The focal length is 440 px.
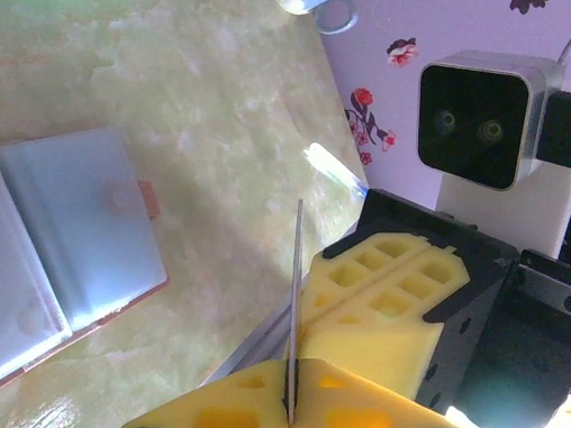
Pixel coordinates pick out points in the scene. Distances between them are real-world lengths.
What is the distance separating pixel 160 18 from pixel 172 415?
336 millimetres

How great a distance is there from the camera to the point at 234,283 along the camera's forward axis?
346mm

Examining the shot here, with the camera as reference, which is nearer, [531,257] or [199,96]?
[531,257]

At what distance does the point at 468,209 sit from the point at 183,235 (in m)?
0.196

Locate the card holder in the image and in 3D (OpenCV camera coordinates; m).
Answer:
[44,253], at (-0.116, 0.019, 0.211)

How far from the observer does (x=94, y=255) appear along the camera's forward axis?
23.2 centimetres

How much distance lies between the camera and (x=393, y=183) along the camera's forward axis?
2.288 feet

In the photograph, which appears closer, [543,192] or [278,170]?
[543,192]

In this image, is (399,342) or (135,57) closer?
(399,342)

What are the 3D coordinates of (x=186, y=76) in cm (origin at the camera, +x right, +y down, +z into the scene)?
(-7.9, -10.9, 35.2)

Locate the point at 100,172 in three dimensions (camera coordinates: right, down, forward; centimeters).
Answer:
(-10.2, -2.3, 24.2)

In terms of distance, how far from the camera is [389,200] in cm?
19.1

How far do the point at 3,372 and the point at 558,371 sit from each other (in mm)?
215

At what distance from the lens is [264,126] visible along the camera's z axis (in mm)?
442

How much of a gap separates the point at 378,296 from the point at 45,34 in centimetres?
23.9

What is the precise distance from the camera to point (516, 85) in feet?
0.461

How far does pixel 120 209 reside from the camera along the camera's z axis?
0.249 metres

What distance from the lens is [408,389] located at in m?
0.126

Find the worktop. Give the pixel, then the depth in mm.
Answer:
(208,84), 375 mm
